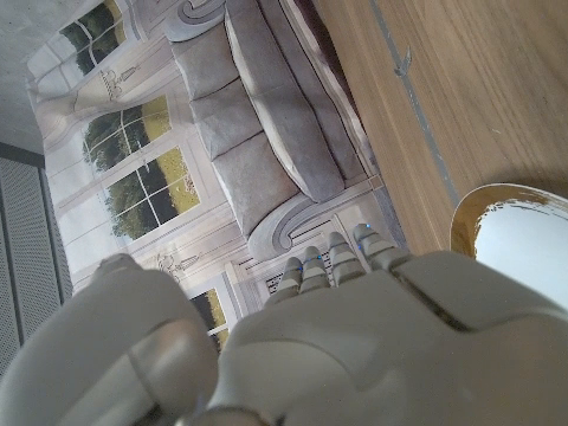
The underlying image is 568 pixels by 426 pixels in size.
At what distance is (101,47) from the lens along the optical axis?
0.79 metres

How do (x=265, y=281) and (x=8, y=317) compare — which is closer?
(x=265, y=281)

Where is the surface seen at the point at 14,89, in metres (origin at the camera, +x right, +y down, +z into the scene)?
(-1.158, -0.488, 1.076)

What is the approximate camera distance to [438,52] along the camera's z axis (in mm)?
263

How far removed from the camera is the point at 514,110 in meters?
0.20

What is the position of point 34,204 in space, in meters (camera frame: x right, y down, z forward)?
(-1.355, -0.044, 1.351)

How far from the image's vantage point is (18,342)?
105.3 cm

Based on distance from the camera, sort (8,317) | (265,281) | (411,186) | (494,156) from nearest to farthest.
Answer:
1. (494,156)
2. (411,186)
3. (265,281)
4. (8,317)

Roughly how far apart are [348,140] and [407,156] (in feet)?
0.70

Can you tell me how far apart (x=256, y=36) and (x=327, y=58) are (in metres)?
0.20

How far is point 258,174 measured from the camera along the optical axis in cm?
62.8

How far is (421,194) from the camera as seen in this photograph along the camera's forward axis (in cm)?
40.9

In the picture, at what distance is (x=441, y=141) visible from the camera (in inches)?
12.06

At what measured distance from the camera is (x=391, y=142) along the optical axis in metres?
0.47

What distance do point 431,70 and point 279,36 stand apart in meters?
0.53

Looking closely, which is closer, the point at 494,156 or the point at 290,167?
the point at 494,156

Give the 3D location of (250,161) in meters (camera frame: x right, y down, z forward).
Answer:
(-0.083, -0.113, 0.631)

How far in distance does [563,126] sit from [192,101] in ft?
2.36

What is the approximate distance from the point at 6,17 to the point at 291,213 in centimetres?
114.9

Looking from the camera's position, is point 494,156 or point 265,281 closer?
point 494,156

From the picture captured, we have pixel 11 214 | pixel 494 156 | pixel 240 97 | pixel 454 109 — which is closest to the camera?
pixel 494 156

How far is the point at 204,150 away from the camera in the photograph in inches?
25.61

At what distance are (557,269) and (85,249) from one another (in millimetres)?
880
